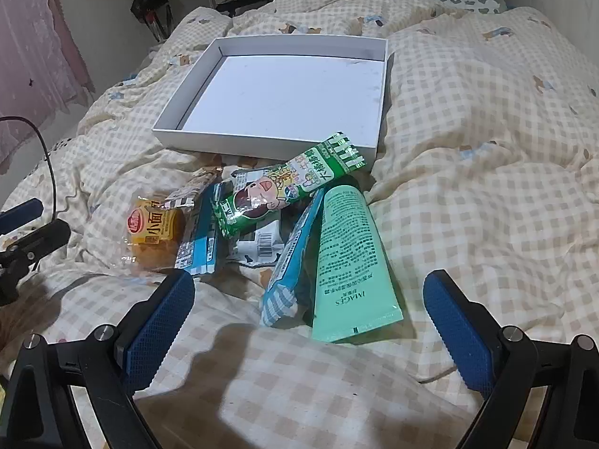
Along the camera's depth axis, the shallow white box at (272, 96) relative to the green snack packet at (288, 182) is farther.
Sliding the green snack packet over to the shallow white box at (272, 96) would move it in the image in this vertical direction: up.
